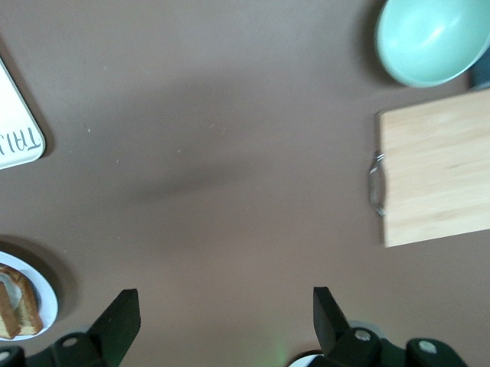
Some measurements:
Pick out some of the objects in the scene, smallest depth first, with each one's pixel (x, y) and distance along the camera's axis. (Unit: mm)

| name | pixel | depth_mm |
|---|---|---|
| mint green bowl | [419, 43] | 385 |
| white plate | [21, 141] | 442 |
| wooden cutting board | [436, 164] | 451 |
| bread slice | [28, 319] | 534 |
| white plate | [47, 298] | 537 |

